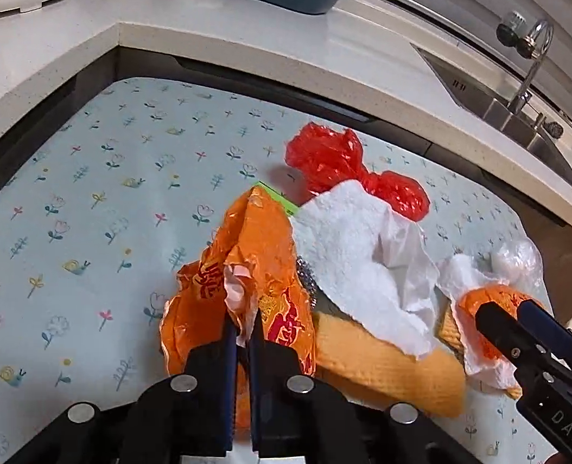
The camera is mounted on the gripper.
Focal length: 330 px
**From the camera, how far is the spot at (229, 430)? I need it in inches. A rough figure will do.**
Roughly 3 inches.

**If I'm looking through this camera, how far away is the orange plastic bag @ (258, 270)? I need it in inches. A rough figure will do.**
Roughly 5 inches.

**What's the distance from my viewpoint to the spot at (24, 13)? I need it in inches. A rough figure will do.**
Roughly 13 inches.

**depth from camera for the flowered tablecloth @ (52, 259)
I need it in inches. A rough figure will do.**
Roughly 8 inches.

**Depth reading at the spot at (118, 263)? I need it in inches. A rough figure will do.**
Roughly 9 inches.

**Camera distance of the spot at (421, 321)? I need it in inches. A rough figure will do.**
Roughly 10 inches.

